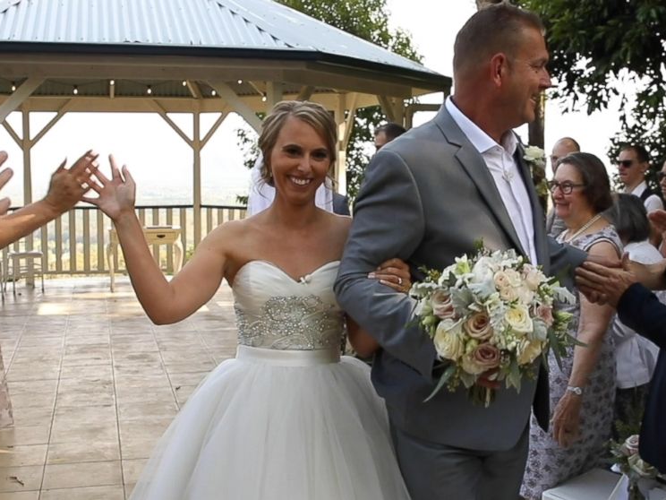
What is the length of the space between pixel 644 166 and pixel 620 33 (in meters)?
2.50

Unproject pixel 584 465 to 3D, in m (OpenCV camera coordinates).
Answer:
(1.25, 1.07, 4.43)

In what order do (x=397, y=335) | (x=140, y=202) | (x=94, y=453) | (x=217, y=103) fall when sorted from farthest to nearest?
(x=140, y=202)
(x=217, y=103)
(x=94, y=453)
(x=397, y=335)

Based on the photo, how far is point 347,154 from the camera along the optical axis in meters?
18.7

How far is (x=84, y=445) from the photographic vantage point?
6.23 metres

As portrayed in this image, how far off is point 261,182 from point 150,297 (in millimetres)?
784

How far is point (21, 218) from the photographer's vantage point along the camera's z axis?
3072 mm

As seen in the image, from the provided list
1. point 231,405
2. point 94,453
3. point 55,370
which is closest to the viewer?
point 231,405

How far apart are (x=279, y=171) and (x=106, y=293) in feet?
38.6

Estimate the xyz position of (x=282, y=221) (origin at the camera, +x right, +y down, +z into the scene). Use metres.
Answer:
(-0.19, -0.10, 3.31)

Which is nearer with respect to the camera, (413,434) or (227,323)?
(413,434)

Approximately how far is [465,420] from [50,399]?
5.74m

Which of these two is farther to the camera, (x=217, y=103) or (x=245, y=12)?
(x=217, y=103)

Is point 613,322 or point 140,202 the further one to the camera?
point 140,202

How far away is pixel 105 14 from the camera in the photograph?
1136cm

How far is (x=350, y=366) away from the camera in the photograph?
3311 millimetres

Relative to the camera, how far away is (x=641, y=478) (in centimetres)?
350

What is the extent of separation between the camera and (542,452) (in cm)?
433

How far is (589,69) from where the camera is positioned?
395 inches

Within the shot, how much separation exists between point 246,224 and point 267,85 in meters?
8.01

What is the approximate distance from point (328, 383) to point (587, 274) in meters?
0.97

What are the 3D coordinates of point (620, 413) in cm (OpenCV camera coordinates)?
(148, 84, 459)

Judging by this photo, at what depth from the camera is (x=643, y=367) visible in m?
4.51
